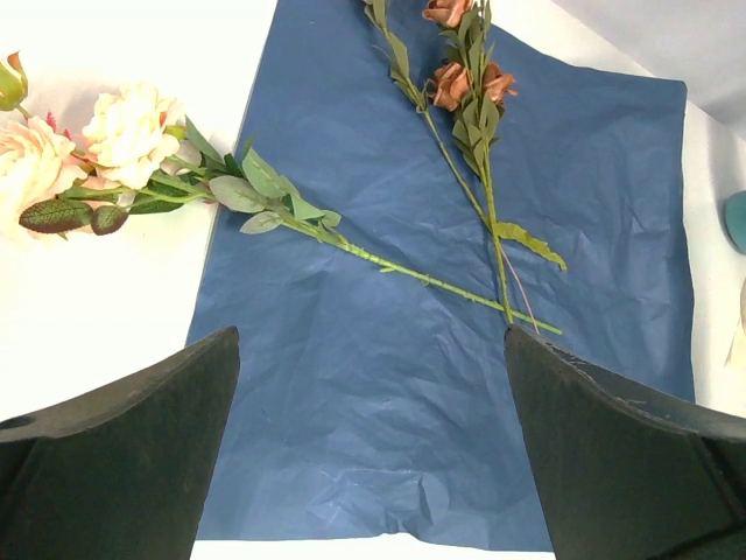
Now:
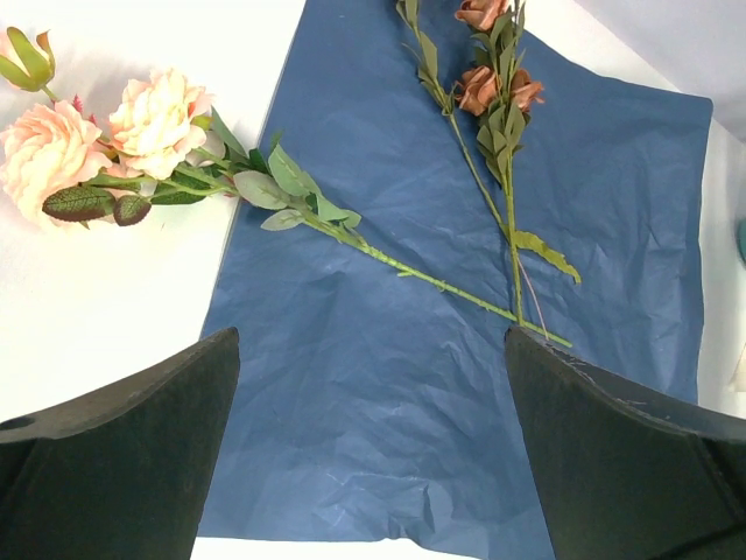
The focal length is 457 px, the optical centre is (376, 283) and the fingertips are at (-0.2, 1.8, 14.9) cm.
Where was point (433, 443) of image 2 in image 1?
[425, 436]
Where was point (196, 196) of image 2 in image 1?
[174, 204]
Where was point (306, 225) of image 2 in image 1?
[285, 227]
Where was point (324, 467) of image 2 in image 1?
[317, 464]
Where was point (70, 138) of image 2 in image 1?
[43, 151]
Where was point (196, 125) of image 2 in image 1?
[169, 134]
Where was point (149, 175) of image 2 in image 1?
[126, 185]
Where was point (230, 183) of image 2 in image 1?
[207, 189]
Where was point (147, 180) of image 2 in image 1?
[125, 191]
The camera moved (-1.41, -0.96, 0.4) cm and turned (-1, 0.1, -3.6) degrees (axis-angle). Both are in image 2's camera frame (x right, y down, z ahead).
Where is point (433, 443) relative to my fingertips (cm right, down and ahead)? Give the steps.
In image 1: (425, 436)
Lens distortion: small
Corrected for the turn = (425, 436) rotated by (1, -0.1, 3.6) degrees = (415, 430)
Disparity in x = 415 - 433 = -18 px
Pixels from centre = 415 - 376 = 39 px
Depth = (focal length * move right - pixels from centre * move ahead) / disparity = (457 * (-1.41) - 39 * 0.4) / (-18) = (-644.37 - 15.6) / (-18) = -659.97 / (-18) = 36.7 cm
Right of the camera = (x - centre x) * depth / focal length = (433 - 376) * 36.7 / 457 = 4.6 cm
Down from the camera = (y - centre y) * depth / focal length = (443 - 283) * 36.7 / 457 = 12.8 cm
Offset = (right, down, depth) - fingertips = (4.6, 12.8, 36.7) - (-0.2, 1.8, 14.9) = (4.8, 11.0, 21.8) cm
If I closed now, would that point be between the fingertips? no
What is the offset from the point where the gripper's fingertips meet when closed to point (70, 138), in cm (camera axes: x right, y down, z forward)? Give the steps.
In image 1: (43, 151)
Lens distortion: small
Corrected for the turn = (43, 151) rotated by (1, -0.1, 3.6) degrees = (49, 121)
Disparity in x = 49 - 70 = -21 px
Pixels from centre = 49 - 376 = -327 px
Depth = (focal length * move right - pixels from centre * move ahead) / disparity = (457 * (-1.41) - (-327) * 0.4) / (-21) = (-644.37 - (-130.8)) / (-21) = -513.57 / (-21) = 24.5 cm
Right of the camera: about -16.7 cm
Down from the camera: about -7.9 cm
Offset = (right, down, depth) - fingertips = (-16.7, -7.9, 24.5) - (-0.2, 1.8, 14.9) = (-16.5, -9.7, 9.6) cm
If I closed now, would that point be between the fingertips? no
